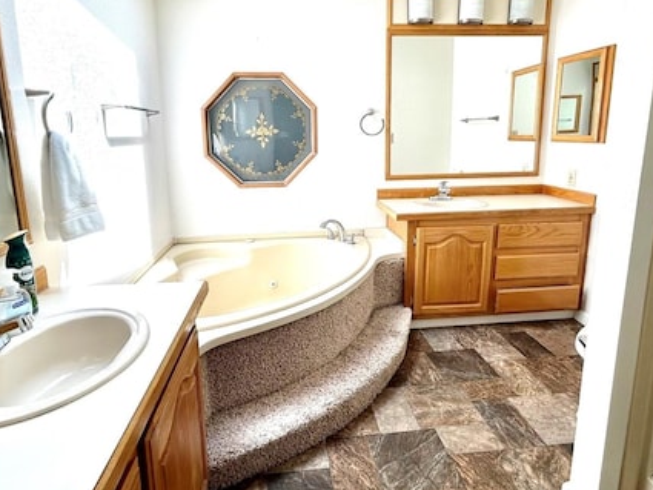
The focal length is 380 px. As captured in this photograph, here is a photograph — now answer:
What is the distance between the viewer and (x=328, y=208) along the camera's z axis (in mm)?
2925

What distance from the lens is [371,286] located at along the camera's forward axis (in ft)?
7.99

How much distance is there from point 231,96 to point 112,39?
36.0 inches

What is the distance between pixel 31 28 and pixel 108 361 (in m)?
1.12

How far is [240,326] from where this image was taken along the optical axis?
162cm

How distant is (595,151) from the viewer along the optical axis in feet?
8.12

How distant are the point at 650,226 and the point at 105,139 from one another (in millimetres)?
2108

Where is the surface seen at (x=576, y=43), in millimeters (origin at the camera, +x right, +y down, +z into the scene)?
(1695, -1374, 2524)

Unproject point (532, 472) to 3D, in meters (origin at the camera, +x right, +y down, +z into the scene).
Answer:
(0.82, 0.90, 1.65)

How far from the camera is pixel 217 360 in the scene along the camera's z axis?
161 cm

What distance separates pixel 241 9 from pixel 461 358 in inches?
105

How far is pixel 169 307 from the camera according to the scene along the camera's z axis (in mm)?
1153

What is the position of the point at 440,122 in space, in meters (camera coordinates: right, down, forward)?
(0.85, -0.94, 2.83)

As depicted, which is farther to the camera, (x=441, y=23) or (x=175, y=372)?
(x=441, y=23)

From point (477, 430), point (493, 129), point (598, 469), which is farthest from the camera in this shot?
point (493, 129)

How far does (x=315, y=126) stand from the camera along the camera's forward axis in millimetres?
2744

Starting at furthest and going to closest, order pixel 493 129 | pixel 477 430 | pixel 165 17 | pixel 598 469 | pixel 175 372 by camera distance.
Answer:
pixel 493 129 → pixel 165 17 → pixel 477 430 → pixel 598 469 → pixel 175 372

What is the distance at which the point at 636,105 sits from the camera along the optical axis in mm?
1029

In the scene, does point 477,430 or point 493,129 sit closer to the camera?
point 477,430

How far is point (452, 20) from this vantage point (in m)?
2.64

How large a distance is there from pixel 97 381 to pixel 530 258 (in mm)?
2587

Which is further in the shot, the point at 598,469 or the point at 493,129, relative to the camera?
the point at 493,129

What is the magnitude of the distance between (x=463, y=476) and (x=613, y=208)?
1.17 meters
